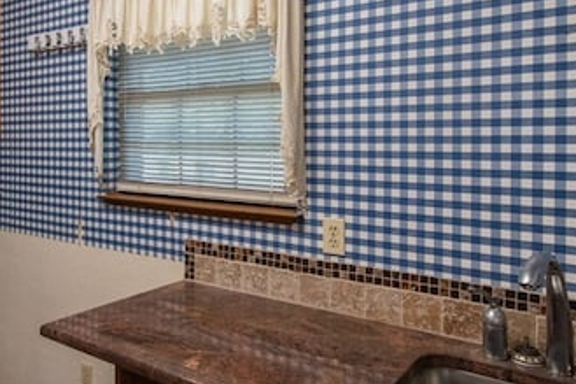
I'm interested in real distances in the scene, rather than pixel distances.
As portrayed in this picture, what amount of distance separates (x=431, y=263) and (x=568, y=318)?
0.33 metres

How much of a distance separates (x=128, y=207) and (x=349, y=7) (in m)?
1.10

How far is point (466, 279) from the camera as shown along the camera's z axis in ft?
5.05

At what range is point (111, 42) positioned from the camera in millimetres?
2055

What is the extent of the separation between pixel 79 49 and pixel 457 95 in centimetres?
151

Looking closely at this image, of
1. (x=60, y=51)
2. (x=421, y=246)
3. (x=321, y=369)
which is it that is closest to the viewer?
(x=321, y=369)

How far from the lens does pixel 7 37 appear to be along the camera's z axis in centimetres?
248

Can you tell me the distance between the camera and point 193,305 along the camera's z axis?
1.69 m

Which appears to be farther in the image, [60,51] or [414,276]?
[60,51]

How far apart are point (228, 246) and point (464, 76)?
89 centimetres

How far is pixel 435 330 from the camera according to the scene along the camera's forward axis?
1564 millimetres

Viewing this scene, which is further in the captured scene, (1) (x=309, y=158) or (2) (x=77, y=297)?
(2) (x=77, y=297)

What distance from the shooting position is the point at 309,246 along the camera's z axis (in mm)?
1756

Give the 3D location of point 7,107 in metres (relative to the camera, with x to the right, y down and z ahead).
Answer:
(-1.36, -0.41, 2.52)

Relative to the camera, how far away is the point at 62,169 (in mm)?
2323

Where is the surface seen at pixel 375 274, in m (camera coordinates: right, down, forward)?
(0.23, 0.23, 1.65)

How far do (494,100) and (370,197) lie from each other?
0.41 metres

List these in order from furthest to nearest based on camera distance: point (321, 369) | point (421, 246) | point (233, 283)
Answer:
point (233, 283), point (421, 246), point (321, 369)

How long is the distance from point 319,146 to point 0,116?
1718 millimetres

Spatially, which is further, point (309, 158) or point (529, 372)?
point (309, 158)

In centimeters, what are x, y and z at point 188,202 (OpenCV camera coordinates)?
(-37, 4, 202)

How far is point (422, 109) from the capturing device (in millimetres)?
1563

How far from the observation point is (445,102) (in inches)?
60.4
